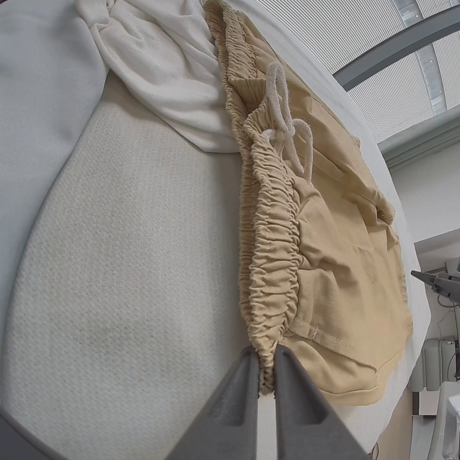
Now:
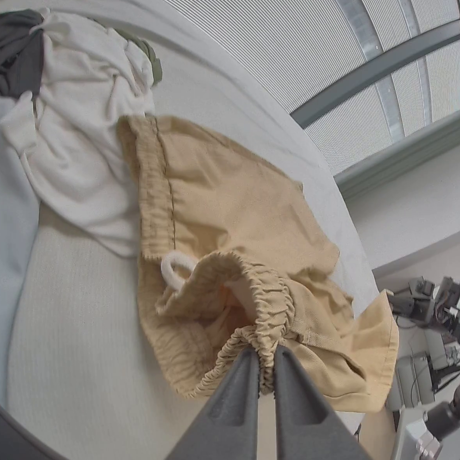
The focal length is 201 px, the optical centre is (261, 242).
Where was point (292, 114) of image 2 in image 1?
[333, 75]
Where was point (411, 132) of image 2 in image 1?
[454, 106]
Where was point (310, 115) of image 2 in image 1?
[351, 79]
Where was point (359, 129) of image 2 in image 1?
[401, 96]
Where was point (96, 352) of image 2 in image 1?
[164, 252]
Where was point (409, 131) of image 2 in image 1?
[452, 105]
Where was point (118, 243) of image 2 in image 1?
[199, 135]
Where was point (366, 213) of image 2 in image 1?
[407, 185]
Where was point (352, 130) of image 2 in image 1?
[394, 98]
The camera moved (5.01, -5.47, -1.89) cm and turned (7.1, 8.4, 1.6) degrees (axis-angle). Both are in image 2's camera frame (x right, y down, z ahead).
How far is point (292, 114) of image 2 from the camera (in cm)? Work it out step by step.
Match in image 1: (333, 75)
Lens distortion: too large to triangulate
Depth ≈ 129.5 cm
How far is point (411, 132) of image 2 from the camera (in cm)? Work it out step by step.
Match in image 1: (454, 106)
Lens distortion: too large to triangulate
Depth ≈ 140.3 cm
